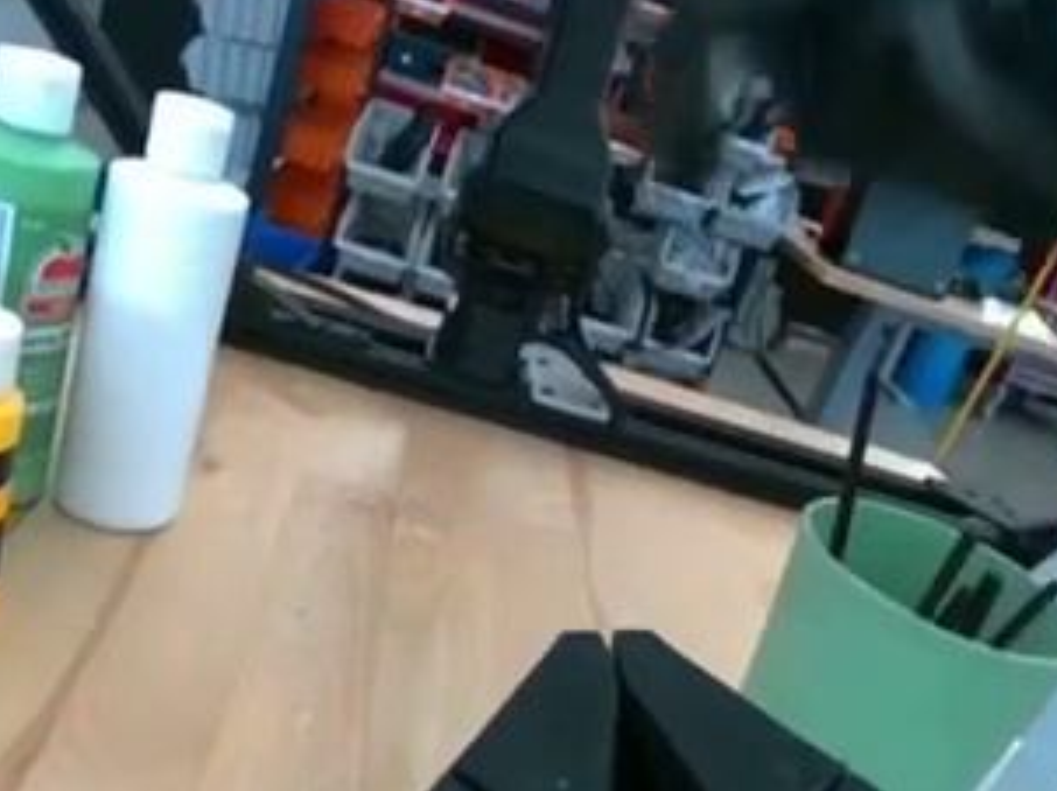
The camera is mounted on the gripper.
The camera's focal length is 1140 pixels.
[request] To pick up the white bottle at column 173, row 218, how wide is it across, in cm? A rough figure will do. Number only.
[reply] 5
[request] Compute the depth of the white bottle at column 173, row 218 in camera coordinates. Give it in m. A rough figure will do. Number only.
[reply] 0.39
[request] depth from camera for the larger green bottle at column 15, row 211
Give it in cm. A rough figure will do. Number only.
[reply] 38
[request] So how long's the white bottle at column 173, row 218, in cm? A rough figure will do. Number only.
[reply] 16
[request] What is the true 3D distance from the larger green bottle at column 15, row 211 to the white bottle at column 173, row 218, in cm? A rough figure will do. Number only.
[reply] 5
